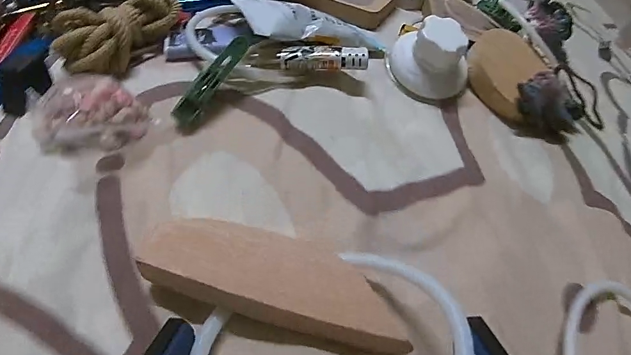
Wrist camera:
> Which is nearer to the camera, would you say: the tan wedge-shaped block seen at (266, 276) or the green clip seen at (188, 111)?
The closer one is the tan wedge-shaped block.
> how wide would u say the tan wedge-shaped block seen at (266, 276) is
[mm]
Close to 26 mm.
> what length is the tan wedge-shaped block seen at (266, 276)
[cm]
My estimate is 7.9 cm.
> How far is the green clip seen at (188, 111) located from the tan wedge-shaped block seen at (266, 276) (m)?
Close to 0.101 m.
